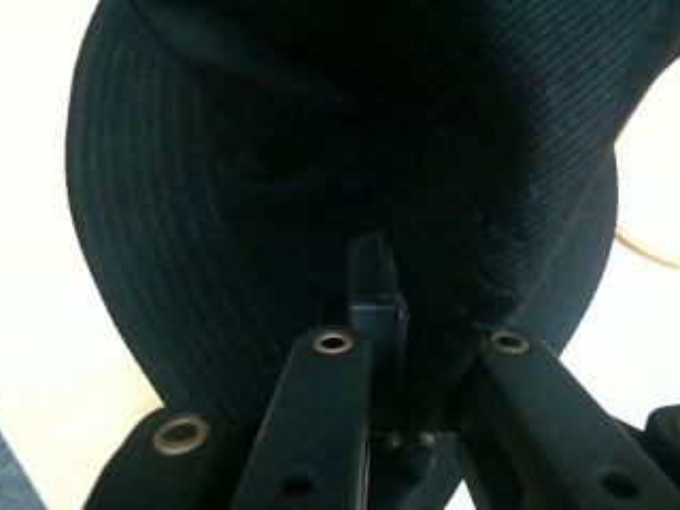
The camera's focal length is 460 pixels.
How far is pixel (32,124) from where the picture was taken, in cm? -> 25.2 cm.
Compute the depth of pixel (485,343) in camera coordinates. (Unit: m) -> Roughly 0.078 m.
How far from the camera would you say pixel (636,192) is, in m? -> Looks like 0.251 m.
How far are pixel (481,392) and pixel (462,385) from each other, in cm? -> approx 0.8 cm
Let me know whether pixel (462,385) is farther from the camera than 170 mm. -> nope
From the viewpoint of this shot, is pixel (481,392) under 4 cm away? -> nope
